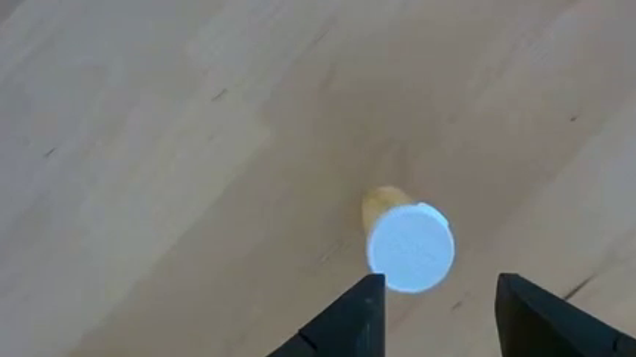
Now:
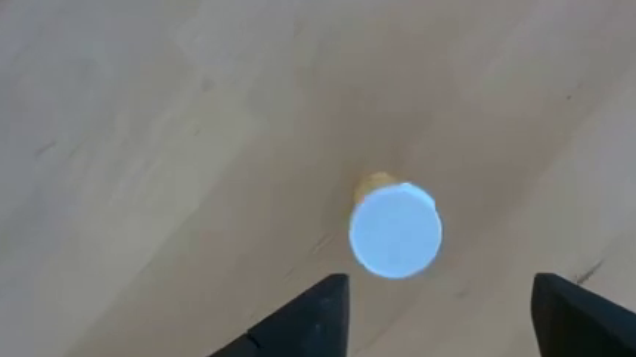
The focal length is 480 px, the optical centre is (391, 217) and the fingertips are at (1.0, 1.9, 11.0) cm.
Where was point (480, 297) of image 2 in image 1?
[478, 306]
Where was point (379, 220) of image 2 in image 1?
[396, 238]
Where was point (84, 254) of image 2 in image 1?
[89, 256]
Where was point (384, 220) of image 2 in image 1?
[401, 238]
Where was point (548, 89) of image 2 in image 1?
[550, 113]
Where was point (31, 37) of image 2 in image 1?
[43, 41]
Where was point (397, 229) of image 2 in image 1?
[414, 246]
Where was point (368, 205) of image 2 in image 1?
[386, 223]
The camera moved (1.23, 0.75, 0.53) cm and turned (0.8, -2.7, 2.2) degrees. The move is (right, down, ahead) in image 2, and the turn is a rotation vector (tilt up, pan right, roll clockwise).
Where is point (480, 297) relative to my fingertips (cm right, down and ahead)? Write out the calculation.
In image 1: (478, 306)
Lens distortion: small
Without the rotation = (478, 306) rotated by (-0.8, 2.7, -2.2) degrees = (505, 310)
Parallax in x = 505 - 480 = 25 px
Pixels from centre = 505 - 391 = 114 px
Depth = (focal length × move right - pixels from centre × move ahead) / parallax = (480 × 1.23 - 114 × 0.53) / 25 = (590.4 - 60.42) / 25 = 529.98 / 25 = 21.2 cm
Right of the camera = (x - centre x) × depth / focal length = (480 - 391) × 21.2 / 480 = 3.9 cm
Down from the camera = (y - centre y) × depth / focal length = (297 - 217) × 21.2 / 480 = 3.5 cm
From the fingertips = (right, down, depth) - fingertips = (3.9, 3.5, 21.2) - (1.0, 1.9, 11.0) = (2.9, 1.6, 10.2) cm
If I closed now, would that point be between the fingertips? no
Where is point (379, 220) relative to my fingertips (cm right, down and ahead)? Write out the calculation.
In image 1: (396, 238)
Lens distortion: small
Without the rotation = (396, 238) rotated by (-0.8, 2.7, -2.2) degrees = (420, 244)
Parallax in x = 420 - 379 = 41 px
Pixels from centre = 420 - 391 = 29 px
Depth = (focal length × move right - pixels from centre × move ahead) / parallax = (480 × 1.23 - 29 × 0.53) / 41 = (590.4 - 15.37) / 41 = 575.03 / 41 = 14.0 cm
Right of the camera = (x - centre x) × depth / focal length = (379 - 391) × 14.0 / 480 = -0.3 cm
Down from the camera = (y - centre y) × depth / focal length = (220 - 217) × 14.0 / 480 = 0.1 cm
From the fingertips = (right, down, depth) - fingertips = (-0.3, 0.1, 14.0) - (1.0, 1.9, 11.0) = (-1.3, -1.8, 3.0) cm
If I closed now, would that point be between the fingertips? no
